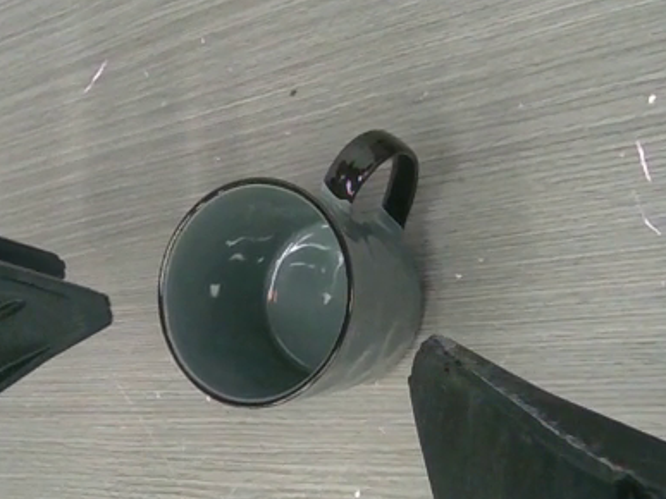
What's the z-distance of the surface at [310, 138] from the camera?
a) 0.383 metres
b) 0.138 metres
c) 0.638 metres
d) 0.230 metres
a

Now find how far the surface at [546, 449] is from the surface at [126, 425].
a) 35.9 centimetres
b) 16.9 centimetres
a

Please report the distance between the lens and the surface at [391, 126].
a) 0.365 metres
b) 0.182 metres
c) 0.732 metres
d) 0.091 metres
a

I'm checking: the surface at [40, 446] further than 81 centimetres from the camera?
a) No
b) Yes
a

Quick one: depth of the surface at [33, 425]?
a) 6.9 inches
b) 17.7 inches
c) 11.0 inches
b

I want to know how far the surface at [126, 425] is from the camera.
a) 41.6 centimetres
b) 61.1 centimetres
a

